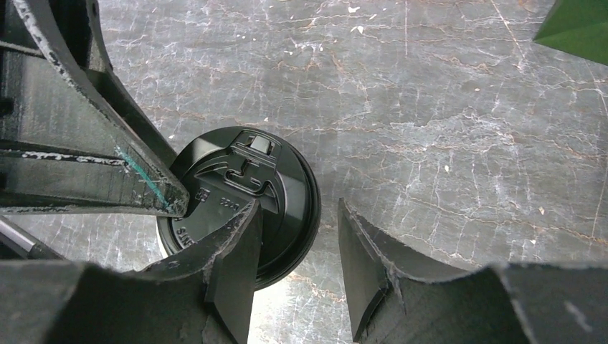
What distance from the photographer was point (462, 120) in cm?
26.1

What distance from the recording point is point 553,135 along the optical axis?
241mm

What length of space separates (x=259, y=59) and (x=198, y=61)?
0.240 ft

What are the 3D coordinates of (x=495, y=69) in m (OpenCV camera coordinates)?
(0.166, -0.089, 0.264)

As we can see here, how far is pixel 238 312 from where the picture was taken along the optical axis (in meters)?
0.094

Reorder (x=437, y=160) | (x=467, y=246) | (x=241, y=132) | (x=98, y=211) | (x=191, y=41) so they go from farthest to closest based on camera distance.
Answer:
(x=191, y=41) > (x=437, y=160) > (x=467, y=246) > (x=241, y=132) > (x=98, y=211)

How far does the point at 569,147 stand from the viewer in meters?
0.237

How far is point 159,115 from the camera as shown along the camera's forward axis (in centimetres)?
33.8

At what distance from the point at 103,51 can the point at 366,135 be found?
0.663ft

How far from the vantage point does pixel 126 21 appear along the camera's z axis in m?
0.385

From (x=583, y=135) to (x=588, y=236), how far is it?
0.252 ft

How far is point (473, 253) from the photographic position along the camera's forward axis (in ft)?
0.771

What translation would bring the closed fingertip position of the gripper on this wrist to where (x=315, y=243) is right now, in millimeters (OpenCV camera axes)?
(13, 43, 115)

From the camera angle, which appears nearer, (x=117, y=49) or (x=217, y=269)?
(x=217, y=269)

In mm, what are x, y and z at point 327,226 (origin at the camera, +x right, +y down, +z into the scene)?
(21, 46, 266)

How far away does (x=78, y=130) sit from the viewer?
0.130m

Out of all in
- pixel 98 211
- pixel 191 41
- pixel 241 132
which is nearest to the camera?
pixel 98 211

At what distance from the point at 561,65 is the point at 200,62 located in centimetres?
33.9

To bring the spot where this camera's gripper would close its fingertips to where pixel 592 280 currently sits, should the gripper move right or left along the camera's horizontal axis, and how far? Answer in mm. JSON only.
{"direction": "right", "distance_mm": 33}

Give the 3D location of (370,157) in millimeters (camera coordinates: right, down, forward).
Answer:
(59, -14, 272)

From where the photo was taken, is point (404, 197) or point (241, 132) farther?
point (404, 197)

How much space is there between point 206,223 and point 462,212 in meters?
0.196

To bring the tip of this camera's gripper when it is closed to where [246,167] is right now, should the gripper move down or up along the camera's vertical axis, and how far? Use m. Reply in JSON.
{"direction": "up", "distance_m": 0.020}

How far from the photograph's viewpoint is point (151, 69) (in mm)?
356

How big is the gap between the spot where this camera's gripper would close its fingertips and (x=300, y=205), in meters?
0.003

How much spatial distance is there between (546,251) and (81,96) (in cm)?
30.0
